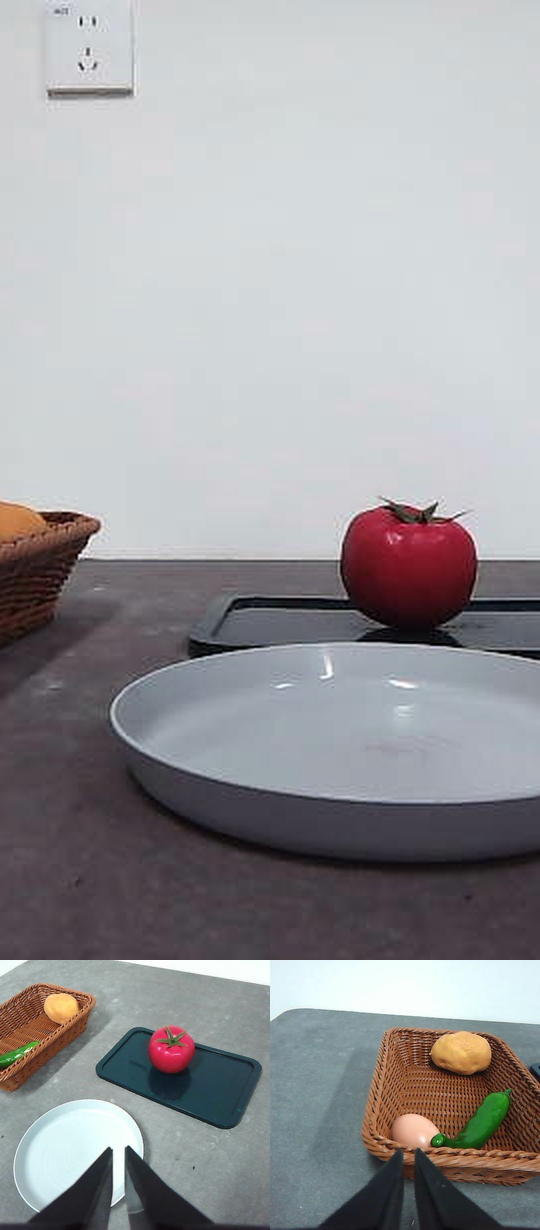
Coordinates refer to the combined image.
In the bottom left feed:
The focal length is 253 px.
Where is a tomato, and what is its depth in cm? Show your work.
Position in the image: (171, 1049)
Endpoints: (171, 1025), (171, 1073)
Apparent size = 1073 - 1025 = 48 px
True size ~ 8.3 cm
Depth = focal length * true size / apparent size = 253 * 8.3 / 48 = 43.7 cm
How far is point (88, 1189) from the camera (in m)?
0.082
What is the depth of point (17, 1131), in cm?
41.7
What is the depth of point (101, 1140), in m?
0.384
